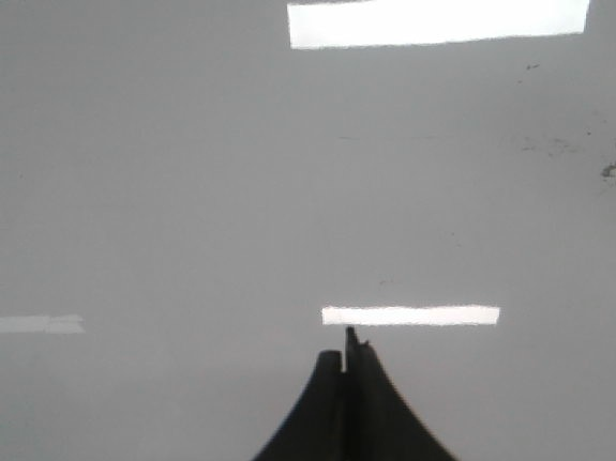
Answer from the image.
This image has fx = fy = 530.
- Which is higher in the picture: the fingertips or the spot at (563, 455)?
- the fingertips
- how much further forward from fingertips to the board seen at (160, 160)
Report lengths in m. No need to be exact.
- 0.26 meters
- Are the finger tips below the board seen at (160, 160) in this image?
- yes
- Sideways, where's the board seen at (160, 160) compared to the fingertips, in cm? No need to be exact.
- left: 13 centimeters
